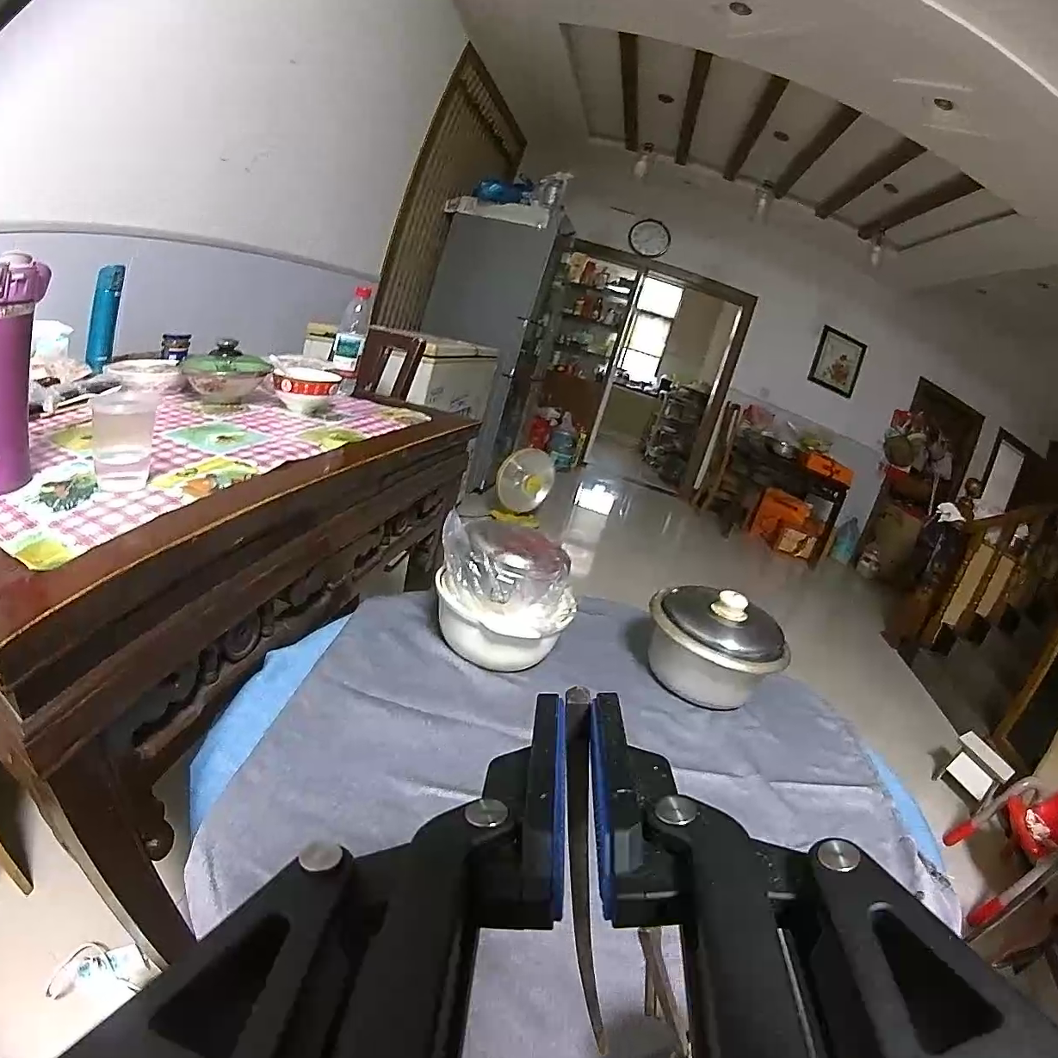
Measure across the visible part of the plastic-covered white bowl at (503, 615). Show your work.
Real span ≈ 16.7 cm
Opposite edges: (443, 558), (561, 633)
Span in the image = sqrt((561 - 443)^2 + (633 - 558)^2) = 140 px
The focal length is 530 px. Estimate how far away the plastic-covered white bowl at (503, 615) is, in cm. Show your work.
Depth = focal length * real span / span in the image = 530 * 16.7 / 140 = 63.2 cm
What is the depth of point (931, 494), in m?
4.382
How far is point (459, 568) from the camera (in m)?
0.615
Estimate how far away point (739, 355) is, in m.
4.293
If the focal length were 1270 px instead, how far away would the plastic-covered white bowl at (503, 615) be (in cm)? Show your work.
Depth = focal length * real span / span in the image = 1270 * 16.7 / 140 = 151.5 cm
